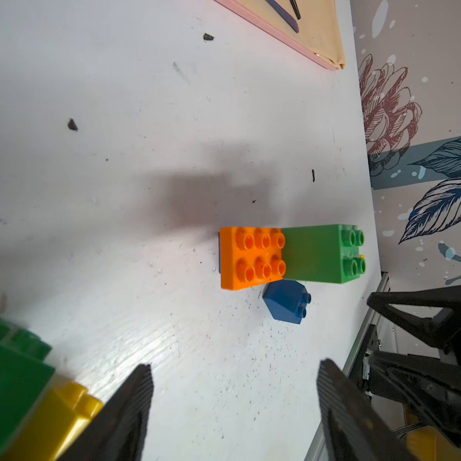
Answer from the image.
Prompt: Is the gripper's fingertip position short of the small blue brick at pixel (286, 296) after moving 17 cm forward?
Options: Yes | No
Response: No

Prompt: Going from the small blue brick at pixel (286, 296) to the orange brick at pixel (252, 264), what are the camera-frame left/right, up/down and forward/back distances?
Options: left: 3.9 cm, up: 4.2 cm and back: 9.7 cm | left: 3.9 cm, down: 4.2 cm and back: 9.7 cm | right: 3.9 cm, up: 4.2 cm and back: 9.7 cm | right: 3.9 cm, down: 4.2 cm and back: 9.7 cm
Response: left: 3.9 cm, up: 4.2 cm and back: 9.7 cm

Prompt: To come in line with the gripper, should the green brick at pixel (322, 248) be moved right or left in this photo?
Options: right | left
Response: left

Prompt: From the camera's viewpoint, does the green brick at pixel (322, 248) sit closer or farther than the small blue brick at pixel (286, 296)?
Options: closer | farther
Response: closer

